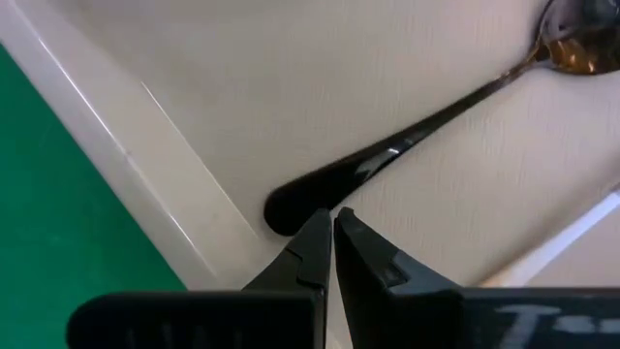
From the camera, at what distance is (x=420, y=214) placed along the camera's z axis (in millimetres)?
122

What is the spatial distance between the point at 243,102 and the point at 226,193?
0.03m

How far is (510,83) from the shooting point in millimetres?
118

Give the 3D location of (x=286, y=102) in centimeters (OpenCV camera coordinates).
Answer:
(-0.9, -2.6, 11.4)

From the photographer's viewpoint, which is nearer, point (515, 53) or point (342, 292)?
point (342, 292)

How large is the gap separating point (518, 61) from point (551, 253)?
0.251 ft

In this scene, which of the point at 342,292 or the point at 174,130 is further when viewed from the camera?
the point at 174,130

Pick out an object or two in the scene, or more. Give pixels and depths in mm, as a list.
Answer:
- spoon (426, 120): 117 mm
- tray (195, 88): 111 mm

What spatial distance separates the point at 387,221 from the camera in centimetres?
12.1

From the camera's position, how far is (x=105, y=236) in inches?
4.42

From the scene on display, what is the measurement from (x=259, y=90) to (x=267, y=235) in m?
0.05

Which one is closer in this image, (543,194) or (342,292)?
(342,292)

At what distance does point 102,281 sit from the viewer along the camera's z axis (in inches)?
4.41

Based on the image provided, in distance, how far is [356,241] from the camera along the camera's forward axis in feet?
0.26

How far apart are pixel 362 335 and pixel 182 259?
6.9 centimetres

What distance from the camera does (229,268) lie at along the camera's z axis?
0.11 meters

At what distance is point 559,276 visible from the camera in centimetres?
12.5

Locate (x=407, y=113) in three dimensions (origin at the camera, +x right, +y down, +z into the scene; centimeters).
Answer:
(3.6, -2.3, 11.6)
